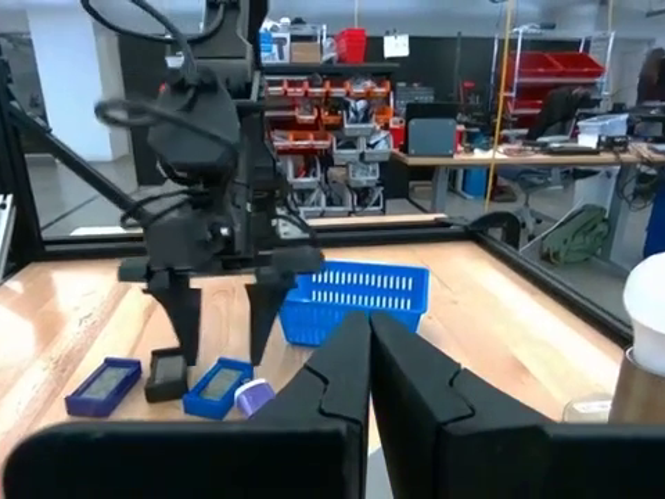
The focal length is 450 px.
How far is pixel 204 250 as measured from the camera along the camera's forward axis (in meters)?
0.36

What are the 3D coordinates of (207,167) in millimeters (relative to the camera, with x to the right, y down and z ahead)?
(-85, -56, 303)

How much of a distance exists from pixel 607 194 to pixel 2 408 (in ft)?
9.99

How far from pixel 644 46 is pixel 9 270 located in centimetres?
516.3

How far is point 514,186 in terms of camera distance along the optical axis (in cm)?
358.4

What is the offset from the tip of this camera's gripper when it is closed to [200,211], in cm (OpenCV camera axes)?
(-10.9, -4.8, 23.0)

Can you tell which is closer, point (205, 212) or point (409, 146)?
point (205, 212)

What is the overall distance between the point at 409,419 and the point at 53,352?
47.3 cm

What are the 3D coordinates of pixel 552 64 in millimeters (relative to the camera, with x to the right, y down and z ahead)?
(1757, -1482, 3621)

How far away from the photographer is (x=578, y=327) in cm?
48.4

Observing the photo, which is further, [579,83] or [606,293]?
[579,83]

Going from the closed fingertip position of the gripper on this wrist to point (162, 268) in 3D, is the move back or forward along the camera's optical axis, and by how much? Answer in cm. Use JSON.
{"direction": "forward", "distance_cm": 25.6}

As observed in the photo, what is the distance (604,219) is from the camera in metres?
2.70

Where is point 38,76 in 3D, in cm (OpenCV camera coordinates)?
(-280.5, -164.3, 417.7)

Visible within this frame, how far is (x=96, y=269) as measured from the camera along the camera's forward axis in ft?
2.12

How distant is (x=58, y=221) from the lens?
3.09 meters

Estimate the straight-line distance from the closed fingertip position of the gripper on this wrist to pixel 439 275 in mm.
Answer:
531

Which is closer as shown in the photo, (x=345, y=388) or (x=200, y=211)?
(x=345, y=388)

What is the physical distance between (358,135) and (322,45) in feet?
1.50

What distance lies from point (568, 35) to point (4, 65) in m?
4.76

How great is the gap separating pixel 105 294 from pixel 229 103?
368 mm

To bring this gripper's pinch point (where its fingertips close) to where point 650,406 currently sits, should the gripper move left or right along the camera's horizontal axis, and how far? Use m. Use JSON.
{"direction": "right", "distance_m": 0.194}

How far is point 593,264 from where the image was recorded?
270.3 centimetres

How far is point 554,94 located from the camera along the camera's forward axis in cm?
326.3

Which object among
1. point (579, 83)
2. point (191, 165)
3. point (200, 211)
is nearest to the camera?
point (191, 165)

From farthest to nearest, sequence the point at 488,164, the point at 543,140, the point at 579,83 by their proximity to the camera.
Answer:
the point at 579,83 → the point at 543,140 → the point at 488,164

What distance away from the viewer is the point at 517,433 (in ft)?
0.13
